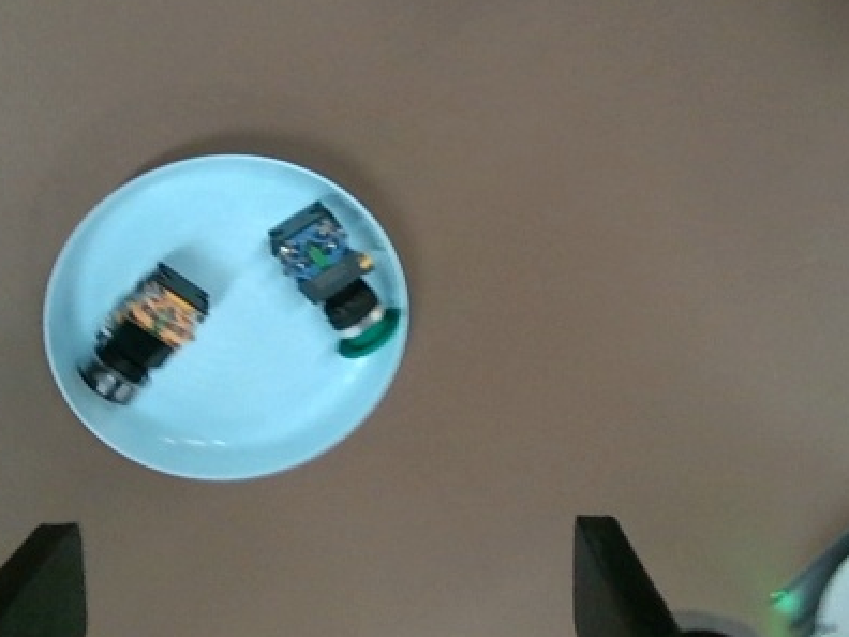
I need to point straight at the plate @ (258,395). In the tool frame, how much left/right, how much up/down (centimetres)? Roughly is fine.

It's 6 cm to the left and 6 cm down in the gripper's frame.

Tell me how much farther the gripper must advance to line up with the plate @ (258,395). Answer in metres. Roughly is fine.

0.30 m.

